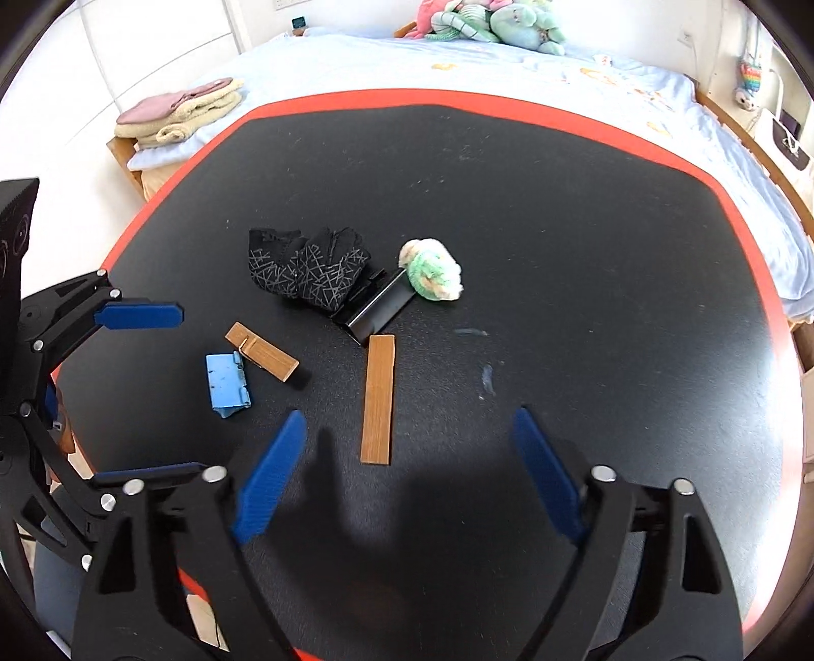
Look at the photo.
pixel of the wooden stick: x=378, y=398
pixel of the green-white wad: x=431, y=270
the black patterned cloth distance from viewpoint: 14.6 cm
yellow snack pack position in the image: no yellow snack pack in view
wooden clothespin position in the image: x=262, y=351
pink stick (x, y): not in view
